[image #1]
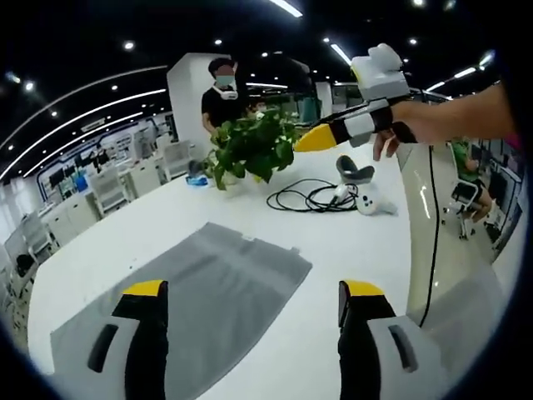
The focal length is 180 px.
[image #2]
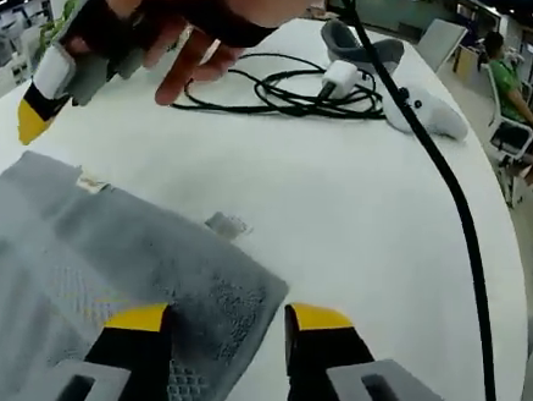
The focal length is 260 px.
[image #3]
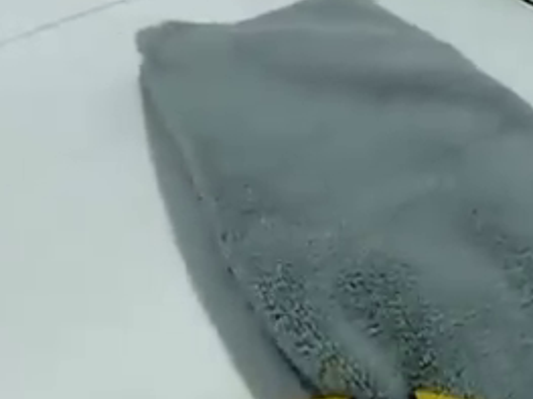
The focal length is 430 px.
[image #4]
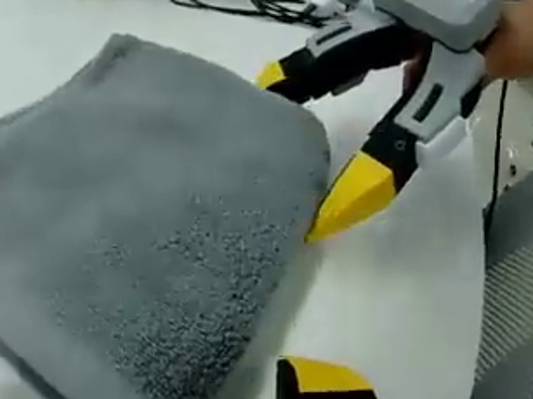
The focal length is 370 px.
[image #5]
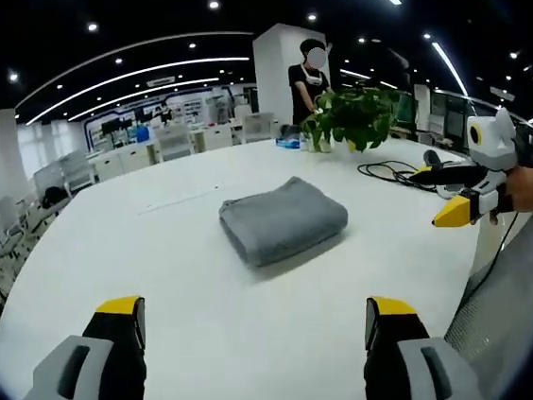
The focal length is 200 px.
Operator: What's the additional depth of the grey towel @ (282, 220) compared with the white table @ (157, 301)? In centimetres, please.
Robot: 9.6 centimetres
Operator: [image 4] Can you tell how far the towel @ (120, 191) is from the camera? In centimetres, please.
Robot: 14.5 centimetres
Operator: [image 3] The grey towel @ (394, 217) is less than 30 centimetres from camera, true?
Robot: Yep
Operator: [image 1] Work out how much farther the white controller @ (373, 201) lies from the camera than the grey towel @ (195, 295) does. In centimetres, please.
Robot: 13.9 centimetres
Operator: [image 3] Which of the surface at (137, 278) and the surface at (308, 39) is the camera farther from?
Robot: The surface at (308, 39)
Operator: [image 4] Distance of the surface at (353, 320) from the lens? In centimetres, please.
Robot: 16.5 centimetres
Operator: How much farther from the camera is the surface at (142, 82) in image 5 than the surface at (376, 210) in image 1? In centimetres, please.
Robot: 403.4 centimetres
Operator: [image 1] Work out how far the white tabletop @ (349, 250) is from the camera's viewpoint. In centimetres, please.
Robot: 35.2 centimetres
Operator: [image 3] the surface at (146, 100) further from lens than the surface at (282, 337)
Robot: Yep
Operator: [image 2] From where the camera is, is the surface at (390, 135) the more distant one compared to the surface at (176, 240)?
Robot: Yep
